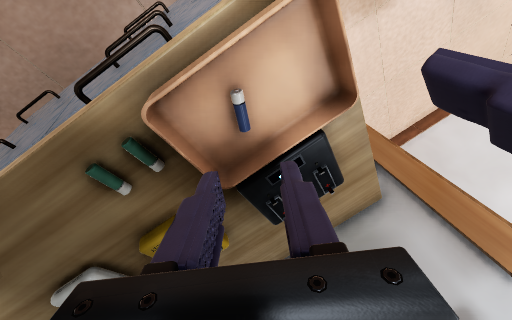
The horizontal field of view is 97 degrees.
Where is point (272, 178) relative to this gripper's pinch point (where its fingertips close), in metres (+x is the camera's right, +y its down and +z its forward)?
(0.025, 0.008, 0.149)

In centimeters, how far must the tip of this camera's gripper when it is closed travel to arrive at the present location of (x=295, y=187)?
4.5

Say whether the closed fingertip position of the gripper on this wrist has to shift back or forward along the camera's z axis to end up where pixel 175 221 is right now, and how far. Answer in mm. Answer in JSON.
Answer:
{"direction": "back", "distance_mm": 49}

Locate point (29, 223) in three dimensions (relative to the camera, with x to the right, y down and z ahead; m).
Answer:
(-0.265, 0.074, 0.264)

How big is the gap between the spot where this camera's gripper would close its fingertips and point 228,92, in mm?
128

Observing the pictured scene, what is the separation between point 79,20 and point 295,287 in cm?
112.5

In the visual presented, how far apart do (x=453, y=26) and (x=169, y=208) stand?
1.848 meters

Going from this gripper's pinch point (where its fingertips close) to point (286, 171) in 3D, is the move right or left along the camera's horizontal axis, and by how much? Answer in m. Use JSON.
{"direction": "right", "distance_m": 0.021}

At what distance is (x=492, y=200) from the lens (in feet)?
4.096

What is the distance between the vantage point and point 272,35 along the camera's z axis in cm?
22.1

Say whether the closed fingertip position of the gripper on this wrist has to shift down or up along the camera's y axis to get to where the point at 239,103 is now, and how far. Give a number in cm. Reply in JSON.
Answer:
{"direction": "up", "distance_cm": 7.6}

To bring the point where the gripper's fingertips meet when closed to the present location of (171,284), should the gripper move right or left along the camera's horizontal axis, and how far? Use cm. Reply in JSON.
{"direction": "left", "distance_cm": 2.0}

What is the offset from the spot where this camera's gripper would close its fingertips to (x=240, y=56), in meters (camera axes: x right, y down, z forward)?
(-0.013, -0.119, 0.071)

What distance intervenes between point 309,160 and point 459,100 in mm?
220

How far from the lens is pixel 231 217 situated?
0.373 meters

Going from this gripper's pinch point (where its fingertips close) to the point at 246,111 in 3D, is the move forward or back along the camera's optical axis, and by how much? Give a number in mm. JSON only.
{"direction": "forward", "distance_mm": 97}

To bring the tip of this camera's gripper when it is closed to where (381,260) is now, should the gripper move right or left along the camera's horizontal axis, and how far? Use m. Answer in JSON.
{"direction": "right", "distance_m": 0.035}

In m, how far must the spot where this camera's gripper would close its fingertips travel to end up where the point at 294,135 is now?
0.145

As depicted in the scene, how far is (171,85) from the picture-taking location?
19.1 cm

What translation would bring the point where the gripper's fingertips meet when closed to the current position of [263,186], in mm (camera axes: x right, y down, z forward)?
(13, 20, 155)
